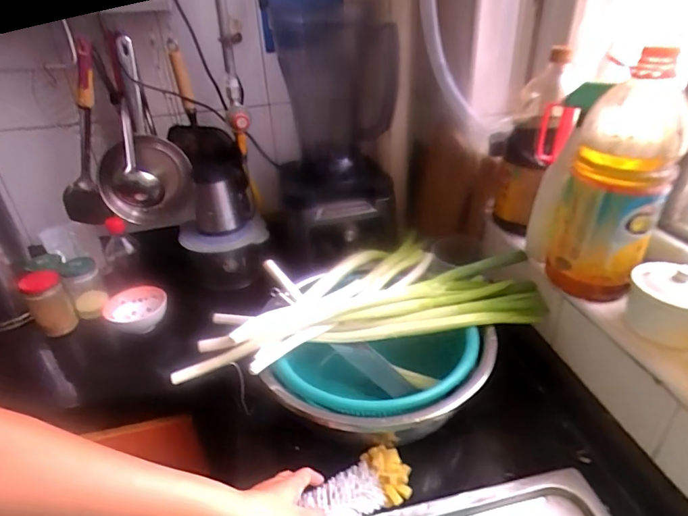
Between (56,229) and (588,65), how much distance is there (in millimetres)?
1141

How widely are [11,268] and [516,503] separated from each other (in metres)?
0.96

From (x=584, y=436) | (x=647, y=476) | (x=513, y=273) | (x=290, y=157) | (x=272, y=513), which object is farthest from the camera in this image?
(x=290, y=157)

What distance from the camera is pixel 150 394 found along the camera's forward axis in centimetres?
83.5

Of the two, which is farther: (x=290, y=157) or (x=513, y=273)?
(x=290, y=157)

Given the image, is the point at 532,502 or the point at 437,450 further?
the point at 437,450

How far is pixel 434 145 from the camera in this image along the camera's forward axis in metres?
0.87

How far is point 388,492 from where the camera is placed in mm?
534

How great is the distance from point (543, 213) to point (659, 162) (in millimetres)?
196

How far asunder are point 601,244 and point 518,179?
208 millimetres

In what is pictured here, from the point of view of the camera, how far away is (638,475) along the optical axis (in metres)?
0.54

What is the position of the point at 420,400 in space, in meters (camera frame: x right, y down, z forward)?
(0.094, 0.175, 0.544)

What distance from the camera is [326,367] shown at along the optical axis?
0.69m

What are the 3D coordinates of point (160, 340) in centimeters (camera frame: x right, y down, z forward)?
(-35.4, 16.0, 85.8)

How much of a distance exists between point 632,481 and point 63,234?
3.743ft

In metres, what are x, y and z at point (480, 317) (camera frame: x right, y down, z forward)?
(0.198, 0.086, 0.646)

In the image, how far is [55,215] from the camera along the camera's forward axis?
997 mm

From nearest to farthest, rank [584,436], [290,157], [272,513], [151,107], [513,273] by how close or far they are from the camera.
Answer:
[272,513] < [584,436] < [513,273] < [151,107] < [290,157]

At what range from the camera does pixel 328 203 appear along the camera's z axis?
92.4 centimetres

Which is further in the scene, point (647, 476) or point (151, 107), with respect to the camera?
point (151, 107)

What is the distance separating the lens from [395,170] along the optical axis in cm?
101.2

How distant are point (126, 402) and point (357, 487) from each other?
20.72 inches

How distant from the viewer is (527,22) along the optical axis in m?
0.81
